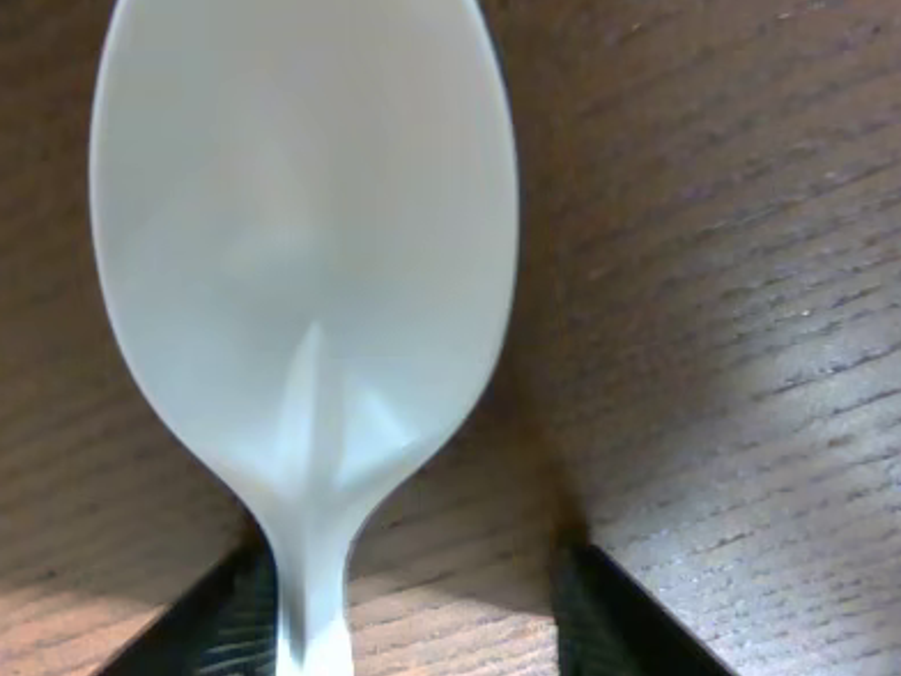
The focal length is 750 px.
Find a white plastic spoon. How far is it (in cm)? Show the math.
Location: (306, 198)
Opposite edges: (111, 317), (506, 317)
Size in the image = 506 - 111 = 395 px
True size ≈ 4.1 cm
Distance = focal length · true size / size in the image = 750 · 4.1 / 395 = 7.8 cm
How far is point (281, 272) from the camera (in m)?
0.07
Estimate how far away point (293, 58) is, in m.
0.07
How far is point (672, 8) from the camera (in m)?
0.07
